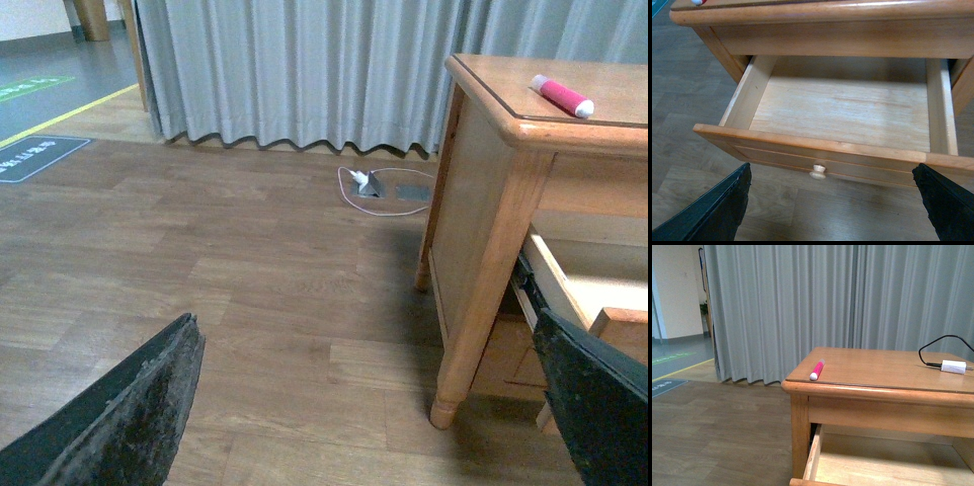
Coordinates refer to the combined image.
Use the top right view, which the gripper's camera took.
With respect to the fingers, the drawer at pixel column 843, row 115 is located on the right.
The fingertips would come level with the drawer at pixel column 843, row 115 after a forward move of 0.258 m.
